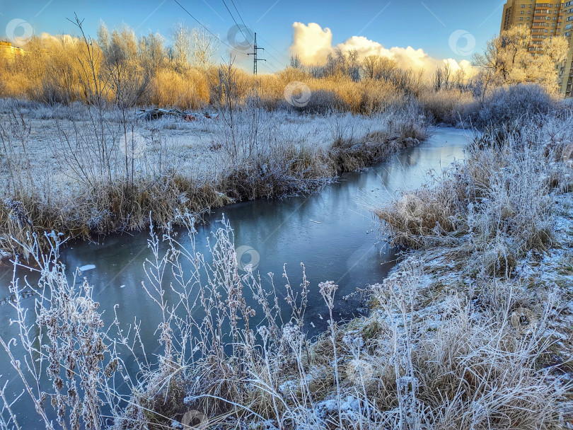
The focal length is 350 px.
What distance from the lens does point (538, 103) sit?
11844mm

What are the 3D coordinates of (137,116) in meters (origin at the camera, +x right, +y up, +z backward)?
(-5.66, 3.75, -13.38)

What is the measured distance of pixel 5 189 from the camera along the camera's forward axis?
5.48 m

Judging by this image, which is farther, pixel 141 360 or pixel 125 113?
pixel 125 113

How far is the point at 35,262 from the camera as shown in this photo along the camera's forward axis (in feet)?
16.3

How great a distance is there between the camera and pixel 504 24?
227ft

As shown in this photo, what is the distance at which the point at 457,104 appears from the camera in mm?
21641

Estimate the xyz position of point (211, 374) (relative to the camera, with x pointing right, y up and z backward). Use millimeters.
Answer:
(-542, -1148, -2533)

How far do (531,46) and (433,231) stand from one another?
40.4 meters

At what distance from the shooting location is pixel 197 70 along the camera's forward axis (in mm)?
23891

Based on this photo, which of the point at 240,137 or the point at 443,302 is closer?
the point at 443,302

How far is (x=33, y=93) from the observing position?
1956cm

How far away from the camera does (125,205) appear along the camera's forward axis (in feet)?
20.3

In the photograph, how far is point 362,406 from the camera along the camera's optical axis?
2.12 meters

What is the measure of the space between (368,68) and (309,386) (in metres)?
24.9

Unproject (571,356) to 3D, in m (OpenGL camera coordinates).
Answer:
(1.80, -0.89, -2.22)

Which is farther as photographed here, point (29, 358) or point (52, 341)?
point (29, 358)

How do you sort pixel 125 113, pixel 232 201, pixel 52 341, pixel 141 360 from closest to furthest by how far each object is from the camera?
1. pixel 52 341
2. pixel 141 360
3. pixel 125 113
4. pixel 232 201

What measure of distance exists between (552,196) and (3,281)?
24.5 feet

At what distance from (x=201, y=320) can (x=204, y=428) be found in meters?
1.58

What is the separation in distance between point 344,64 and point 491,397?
25.7 metres

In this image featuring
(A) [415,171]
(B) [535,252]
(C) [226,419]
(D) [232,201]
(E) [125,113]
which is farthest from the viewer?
(A) [415,171]

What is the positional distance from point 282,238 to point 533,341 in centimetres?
418
